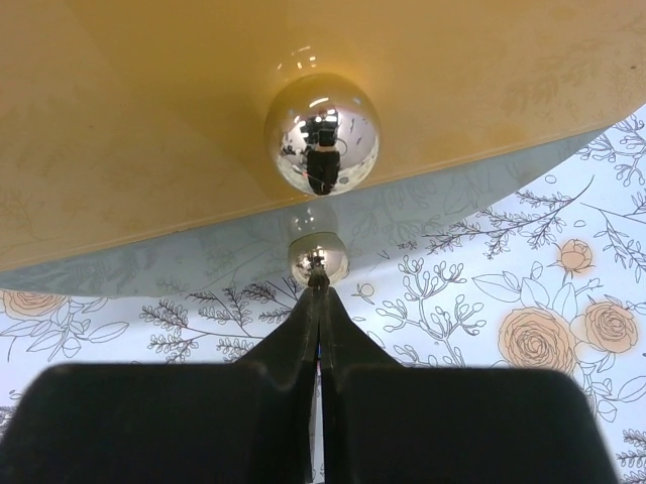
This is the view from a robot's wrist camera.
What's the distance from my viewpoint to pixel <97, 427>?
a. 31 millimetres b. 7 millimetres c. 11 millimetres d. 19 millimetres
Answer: a
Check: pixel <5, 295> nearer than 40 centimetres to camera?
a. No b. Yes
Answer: b
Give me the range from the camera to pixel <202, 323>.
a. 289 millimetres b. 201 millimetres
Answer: b
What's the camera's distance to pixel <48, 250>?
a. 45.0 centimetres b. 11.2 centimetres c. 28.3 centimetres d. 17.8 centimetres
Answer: b
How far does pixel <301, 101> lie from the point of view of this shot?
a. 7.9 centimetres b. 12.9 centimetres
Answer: a
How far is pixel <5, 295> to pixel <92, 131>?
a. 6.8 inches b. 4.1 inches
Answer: a
